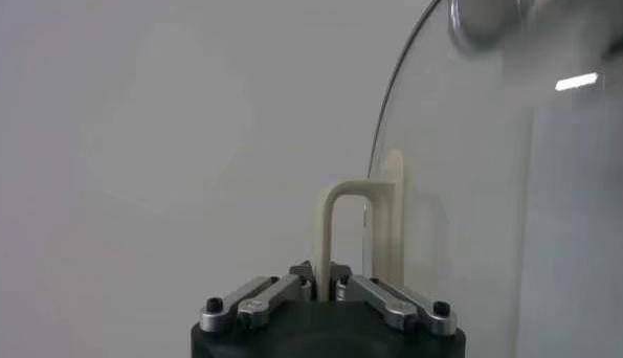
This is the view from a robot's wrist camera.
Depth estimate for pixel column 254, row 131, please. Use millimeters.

548 mm

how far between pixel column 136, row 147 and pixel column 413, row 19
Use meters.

0.487 m

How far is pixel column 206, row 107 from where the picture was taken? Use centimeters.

54.9 cm

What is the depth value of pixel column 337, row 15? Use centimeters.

55.3 cm

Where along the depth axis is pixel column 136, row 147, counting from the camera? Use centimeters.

54.8 cm

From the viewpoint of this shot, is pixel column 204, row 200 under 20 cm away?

no

